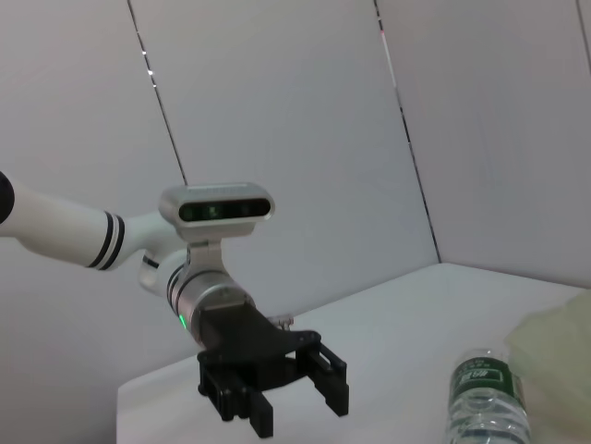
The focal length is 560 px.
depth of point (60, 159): 0.85 m
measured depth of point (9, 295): 0.84 m
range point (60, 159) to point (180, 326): 0.32 m
